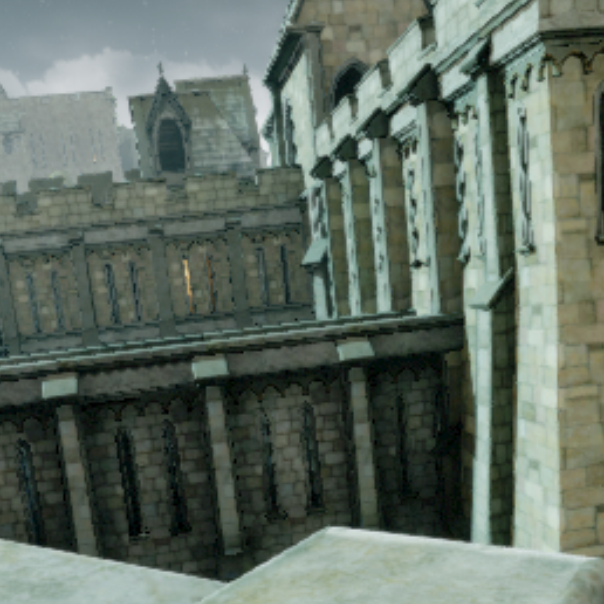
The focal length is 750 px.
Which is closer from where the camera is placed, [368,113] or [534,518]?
[534,518]

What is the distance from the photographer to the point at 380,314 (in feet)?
67.1

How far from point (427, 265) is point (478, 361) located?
15.1 ft

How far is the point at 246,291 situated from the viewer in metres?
32.2

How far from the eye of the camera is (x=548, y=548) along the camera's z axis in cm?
1354

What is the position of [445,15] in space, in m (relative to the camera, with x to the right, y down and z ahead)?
(2.92, -5.75, 16.88)

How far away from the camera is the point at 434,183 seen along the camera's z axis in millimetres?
17507

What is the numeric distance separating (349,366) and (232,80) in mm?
46239

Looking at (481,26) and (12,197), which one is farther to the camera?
(12,197)

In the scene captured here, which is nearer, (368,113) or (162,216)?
(368,113)

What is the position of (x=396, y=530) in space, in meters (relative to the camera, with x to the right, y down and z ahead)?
(2.27, 5.51, 17.47)

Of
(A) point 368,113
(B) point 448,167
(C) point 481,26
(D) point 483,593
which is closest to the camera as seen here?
(D) point 483,593

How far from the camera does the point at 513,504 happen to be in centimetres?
1493

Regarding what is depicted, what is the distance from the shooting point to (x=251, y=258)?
3252 centimetres

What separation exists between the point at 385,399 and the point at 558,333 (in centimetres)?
501

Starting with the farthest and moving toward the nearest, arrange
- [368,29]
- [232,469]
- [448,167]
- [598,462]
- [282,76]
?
[282,76] > [368,29] > [448,167] > [232,469] > [598,462]

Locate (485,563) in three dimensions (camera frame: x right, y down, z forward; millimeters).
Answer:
(517, 738, 2045)

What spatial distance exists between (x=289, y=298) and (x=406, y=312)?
42.2 ft

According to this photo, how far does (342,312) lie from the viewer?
27643 mm

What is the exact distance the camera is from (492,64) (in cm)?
1487

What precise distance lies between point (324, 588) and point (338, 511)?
15.9m

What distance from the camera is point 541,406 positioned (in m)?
13.9

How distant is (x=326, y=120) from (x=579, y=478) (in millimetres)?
17644
